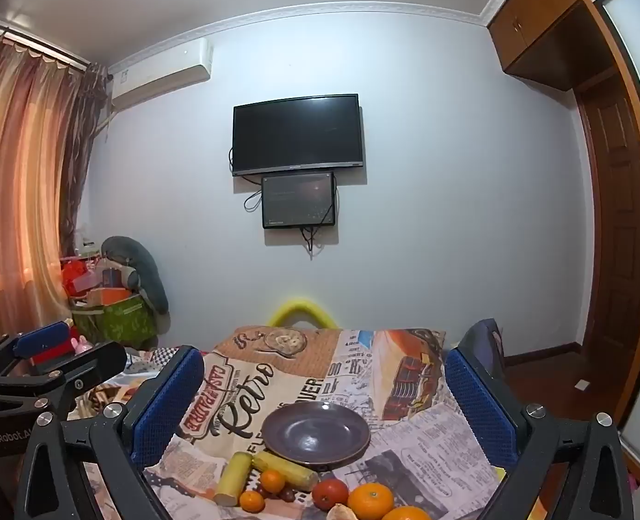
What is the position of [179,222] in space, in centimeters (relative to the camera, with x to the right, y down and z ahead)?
(-88.1, -24.4, 163.7)

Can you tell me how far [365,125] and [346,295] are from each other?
97.5 cm

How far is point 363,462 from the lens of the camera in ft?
1.233

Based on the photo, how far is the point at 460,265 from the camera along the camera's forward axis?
1524 millimetres

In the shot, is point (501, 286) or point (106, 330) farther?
point (501, 286)

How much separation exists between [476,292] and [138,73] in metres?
2.721

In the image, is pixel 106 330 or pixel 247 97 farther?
pixel 247 97

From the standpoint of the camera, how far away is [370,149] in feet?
4.933

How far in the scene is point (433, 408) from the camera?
499 millimetres

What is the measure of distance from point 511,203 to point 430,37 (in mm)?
1226

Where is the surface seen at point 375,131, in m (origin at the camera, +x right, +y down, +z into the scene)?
(0.313, -0.735, 1.489)

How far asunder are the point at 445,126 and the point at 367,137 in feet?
1.583

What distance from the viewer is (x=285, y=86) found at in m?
1.499

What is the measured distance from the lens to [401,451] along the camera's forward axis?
38.9 cm

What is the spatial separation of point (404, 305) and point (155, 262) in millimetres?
1600

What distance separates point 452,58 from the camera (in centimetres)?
138.0

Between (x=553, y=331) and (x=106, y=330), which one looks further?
(x=553, y=331)

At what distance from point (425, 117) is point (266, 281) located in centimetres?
134.9

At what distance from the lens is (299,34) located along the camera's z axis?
1.443 metres

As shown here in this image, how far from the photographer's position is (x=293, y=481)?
0.317m

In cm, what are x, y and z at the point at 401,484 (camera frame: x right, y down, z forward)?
(12.1, 33.3, 31.6)
